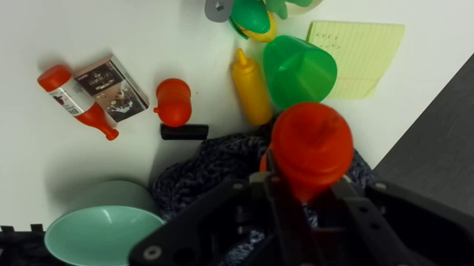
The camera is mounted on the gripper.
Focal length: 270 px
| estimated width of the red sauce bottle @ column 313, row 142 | 4 cm |
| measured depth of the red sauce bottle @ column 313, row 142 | 12 cm |
